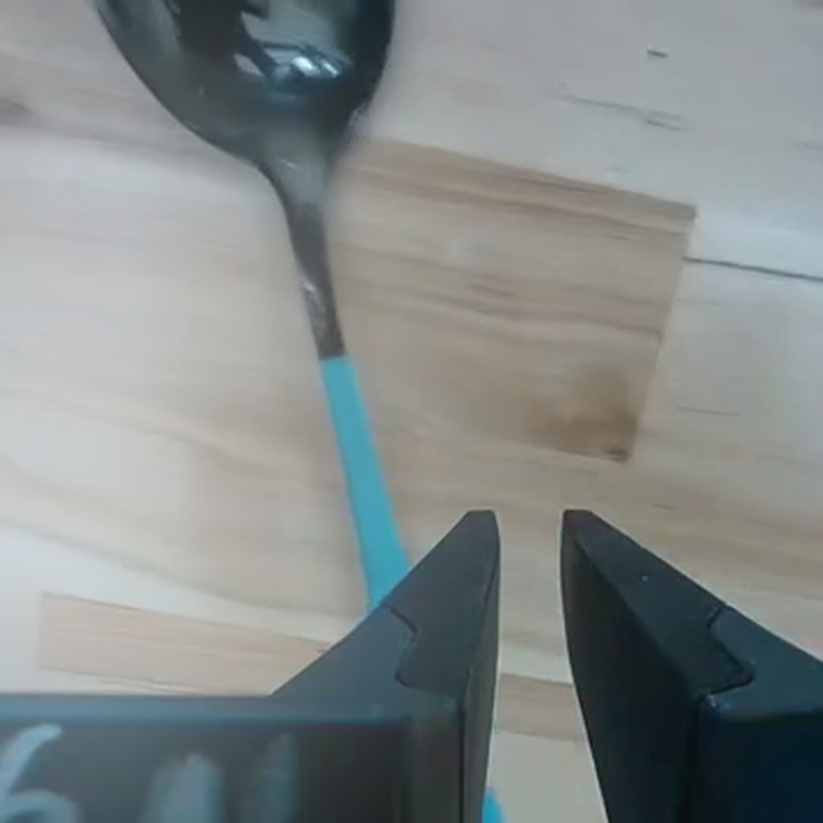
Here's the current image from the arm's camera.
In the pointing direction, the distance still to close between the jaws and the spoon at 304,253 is 2.1 centimetres.
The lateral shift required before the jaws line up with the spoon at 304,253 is 3.6 centimetres to the left.
